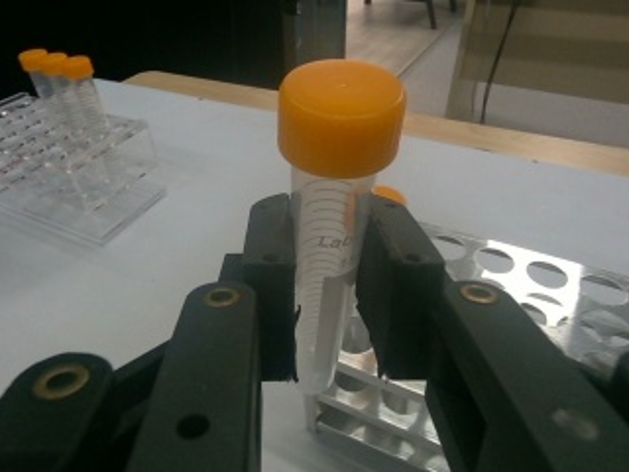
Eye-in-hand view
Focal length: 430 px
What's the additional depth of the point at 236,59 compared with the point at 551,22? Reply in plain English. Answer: Along the optical axis, the point at 236,59 is offset behind the point at 551,22 by 8.4 in.
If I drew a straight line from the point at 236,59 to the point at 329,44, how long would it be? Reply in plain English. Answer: The point at 236,59 and the point at 329,44 sit about 22.7 in from each other.
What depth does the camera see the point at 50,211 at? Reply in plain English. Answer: Seen from the camera, the point at 50,211 lies at a depth of 14.5 in.
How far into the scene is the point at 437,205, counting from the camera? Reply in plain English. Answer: The point at 437,205 is at a depth of 14.5 in.
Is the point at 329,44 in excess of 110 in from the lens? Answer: No
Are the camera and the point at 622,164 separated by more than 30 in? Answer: No
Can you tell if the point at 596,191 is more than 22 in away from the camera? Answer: No
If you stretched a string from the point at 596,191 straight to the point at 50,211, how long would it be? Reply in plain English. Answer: In the real scene, the point at 596,191 and the point at 50,211 are separated by 18.9 in, point to point.
